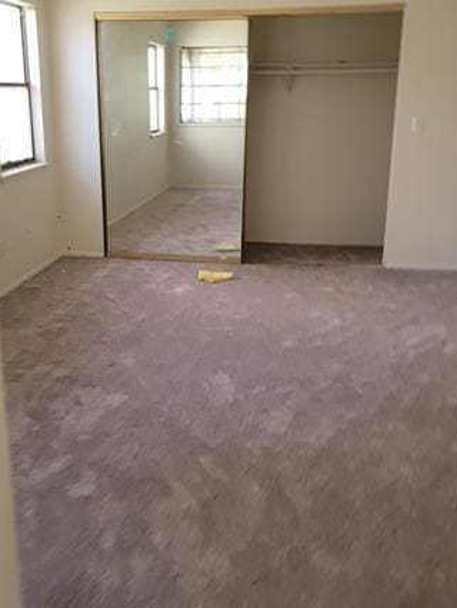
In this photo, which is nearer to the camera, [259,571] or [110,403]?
[259,571]

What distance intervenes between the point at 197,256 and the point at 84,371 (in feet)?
7.85

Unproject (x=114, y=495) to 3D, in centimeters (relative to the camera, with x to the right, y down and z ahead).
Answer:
(-41, 69, 211)

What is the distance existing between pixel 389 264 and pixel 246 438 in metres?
3.02

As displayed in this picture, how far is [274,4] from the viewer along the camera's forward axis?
176 inches

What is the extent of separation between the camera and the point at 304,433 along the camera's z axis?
8.33ft

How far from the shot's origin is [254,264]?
16.8ft

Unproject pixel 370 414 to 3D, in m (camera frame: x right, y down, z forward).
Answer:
(0.65, 0.51, 2.71)

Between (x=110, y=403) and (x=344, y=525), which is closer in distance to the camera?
(x=344, y=525)

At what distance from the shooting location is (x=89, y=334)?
3.54 m

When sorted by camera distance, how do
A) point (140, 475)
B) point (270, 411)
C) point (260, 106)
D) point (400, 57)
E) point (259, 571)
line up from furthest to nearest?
1. point (260, 106)
2. point (400, 57)
3. point (270, 411)
4. point (140, 475)
5. point (259, 571)

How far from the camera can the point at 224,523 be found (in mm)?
2002

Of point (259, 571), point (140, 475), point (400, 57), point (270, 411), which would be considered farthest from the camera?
point (400, 57)

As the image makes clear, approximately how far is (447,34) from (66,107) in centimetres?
314

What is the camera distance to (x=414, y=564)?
6.10 feet

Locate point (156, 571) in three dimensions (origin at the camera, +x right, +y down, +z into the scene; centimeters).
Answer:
(-22, 82, 180)

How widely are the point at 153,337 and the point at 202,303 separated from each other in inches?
27.7

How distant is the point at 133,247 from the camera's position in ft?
17.9

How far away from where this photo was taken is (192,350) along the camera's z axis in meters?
3.34

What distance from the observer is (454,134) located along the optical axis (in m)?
4.68

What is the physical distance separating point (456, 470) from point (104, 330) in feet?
7.06

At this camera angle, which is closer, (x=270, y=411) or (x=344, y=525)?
(x=344, y=525)

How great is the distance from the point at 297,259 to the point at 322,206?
751mm
